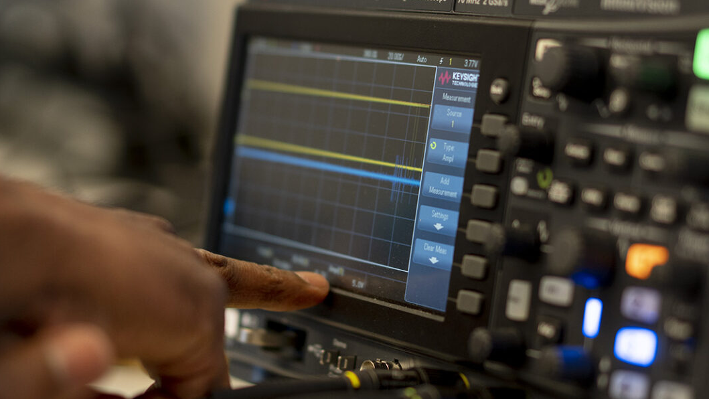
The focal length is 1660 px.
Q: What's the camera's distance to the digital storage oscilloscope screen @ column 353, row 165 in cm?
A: 71.5 cm
